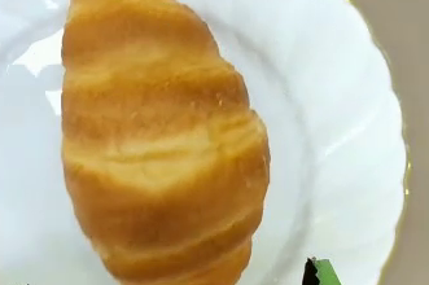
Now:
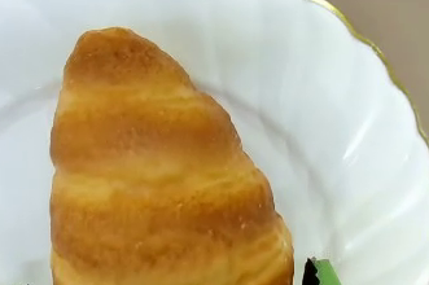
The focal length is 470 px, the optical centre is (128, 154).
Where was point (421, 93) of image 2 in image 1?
[378, 18]
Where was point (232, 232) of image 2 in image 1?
[211, 105]
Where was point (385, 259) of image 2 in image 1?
[358, 162]
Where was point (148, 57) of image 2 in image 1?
out of view
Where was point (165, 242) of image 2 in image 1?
[155, 111]
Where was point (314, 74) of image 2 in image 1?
out of view
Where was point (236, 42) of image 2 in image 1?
out of view
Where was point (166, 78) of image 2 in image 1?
out of view
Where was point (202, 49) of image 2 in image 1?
out of view
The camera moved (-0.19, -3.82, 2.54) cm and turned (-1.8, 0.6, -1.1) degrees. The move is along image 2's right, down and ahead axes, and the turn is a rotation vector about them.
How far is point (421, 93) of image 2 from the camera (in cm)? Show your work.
Same point in image 1: (378, 18)
Lens distortion: too large to triangulate
Estimated depth ~ 14.6 cm
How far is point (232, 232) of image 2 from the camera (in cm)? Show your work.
Same point in image 1: (211, 105)
Lens distortion: small
Corrected for the turn = (211, 105) rotated by (1.8, -0.6, 1.1) degrees = (207, 92)
Disparity in y = 92 - 232 = -140 px
Pixels from centre = 92 - 154 = -62 px
Depth = (focal length * move down - pixels from centre * move ahead) / disparity = (470 * (-3.82) - (-62) * 2.54) / (-140) = (-1795.4 - (-157.48)) / (-140) = -1637.92 / (-140) = 11.7 cm
